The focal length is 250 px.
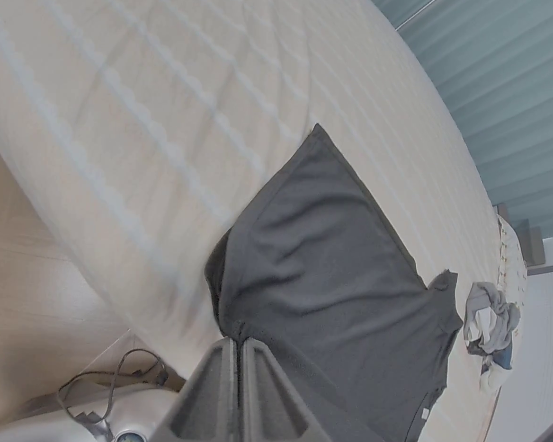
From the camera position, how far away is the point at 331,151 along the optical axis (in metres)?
0.359

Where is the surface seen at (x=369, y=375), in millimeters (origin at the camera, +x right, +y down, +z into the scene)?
(142, 225, 323)

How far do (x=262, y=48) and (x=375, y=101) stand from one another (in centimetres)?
31.1

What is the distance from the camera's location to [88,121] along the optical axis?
0.587 ft

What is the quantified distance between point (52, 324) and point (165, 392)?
330mm

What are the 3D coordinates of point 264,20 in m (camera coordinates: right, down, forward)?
(-0.009, -0.363, 0.369)

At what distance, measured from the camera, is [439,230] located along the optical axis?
57.3cm

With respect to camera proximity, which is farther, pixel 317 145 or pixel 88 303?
pixel 88 303

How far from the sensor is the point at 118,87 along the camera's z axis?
20.1cm

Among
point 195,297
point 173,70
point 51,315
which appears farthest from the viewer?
point 51,315

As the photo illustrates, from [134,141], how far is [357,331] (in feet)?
1.164

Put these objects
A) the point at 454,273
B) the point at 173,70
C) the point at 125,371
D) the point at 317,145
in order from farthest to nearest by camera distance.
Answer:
the point at 454,273, the point at 125,371, the point at 317,145, the point at 173,70

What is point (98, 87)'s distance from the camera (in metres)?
0.188

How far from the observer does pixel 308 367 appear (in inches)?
10.28

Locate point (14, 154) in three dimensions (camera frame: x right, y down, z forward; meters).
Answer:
(-0.245, -0.064, 0.148)

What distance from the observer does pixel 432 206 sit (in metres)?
0.577

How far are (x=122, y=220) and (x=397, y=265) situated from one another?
1.339 feet

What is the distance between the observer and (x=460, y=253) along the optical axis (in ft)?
2.152

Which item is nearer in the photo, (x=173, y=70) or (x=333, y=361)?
(x=173, y=70)

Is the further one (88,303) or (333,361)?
(88,303)

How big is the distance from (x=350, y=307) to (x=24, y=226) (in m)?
0.695

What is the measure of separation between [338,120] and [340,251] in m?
0.226

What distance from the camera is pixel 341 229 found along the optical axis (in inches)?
13.27
